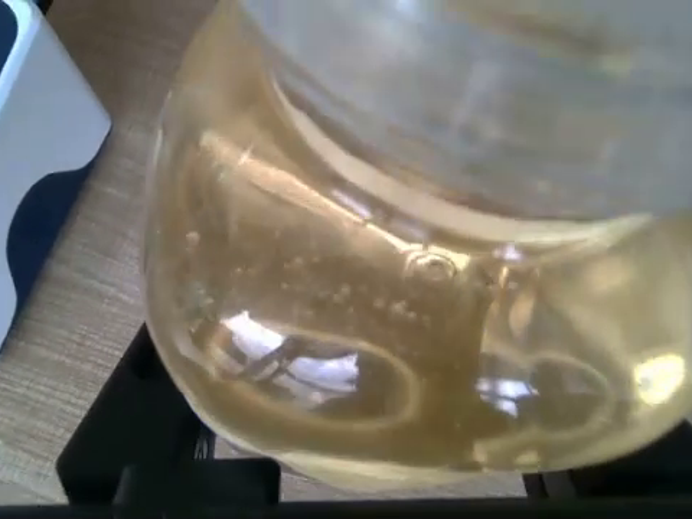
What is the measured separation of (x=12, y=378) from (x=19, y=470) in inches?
1.32

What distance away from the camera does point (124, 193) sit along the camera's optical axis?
0.202 m

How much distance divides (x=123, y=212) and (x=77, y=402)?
0.265 feet

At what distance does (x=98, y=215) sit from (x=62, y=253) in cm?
2.2

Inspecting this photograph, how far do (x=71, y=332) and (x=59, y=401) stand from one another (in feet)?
0.087

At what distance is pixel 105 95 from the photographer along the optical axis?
21.4cm

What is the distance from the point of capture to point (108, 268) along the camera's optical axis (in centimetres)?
19.0

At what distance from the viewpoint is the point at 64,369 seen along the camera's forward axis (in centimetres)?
17.4

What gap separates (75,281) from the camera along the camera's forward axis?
185 mm

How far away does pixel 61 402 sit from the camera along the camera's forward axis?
0.170 m

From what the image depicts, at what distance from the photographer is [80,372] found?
6.88 inches

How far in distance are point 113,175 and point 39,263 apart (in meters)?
0.051

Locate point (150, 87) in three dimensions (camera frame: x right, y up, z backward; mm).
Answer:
(-96, 84, -222)

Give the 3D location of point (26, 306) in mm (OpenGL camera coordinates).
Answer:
(-128, -19, -177)

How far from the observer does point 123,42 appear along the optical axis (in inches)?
8.91

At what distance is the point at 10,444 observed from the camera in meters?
0.162

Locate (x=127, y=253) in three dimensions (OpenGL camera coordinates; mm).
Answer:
(-93, 3, -194)
